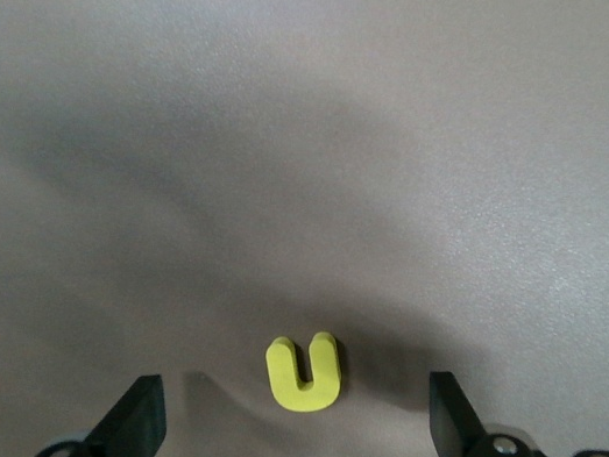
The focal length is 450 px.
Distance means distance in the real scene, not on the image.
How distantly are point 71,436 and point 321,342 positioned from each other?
0.340ft

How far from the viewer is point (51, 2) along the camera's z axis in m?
0.159

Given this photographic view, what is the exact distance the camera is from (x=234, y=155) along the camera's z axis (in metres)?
0.155

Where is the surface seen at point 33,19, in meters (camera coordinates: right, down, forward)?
(-0.096, -0.074, 0.160)

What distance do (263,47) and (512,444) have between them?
135 millimetres

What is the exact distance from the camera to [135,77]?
0.157 meters

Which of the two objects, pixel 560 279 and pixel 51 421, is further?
pixel 51 421

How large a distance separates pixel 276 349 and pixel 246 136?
73 millimetres

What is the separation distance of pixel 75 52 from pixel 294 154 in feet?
0.281

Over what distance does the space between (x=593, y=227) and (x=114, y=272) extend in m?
0.165

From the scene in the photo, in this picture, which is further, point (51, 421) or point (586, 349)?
point (51, 421)

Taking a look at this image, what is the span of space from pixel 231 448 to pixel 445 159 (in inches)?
4.99

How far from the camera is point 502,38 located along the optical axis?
0.458 ft

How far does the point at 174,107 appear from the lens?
0.156 m

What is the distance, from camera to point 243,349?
0.529ft

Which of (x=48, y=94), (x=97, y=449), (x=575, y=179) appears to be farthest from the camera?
(x=48, y=94)

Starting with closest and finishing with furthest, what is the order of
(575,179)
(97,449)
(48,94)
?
(97,449) → (575,179) → (48,94)

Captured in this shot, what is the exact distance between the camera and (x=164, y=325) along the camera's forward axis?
16.5 centimetres

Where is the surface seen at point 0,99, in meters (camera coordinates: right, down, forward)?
(-0.109, -0.047, 0.165)

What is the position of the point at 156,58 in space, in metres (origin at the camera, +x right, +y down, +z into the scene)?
(-0.051, -0.059, 0.156)

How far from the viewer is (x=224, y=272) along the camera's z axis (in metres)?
0.160

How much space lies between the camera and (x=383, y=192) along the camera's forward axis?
15.0 centimetres
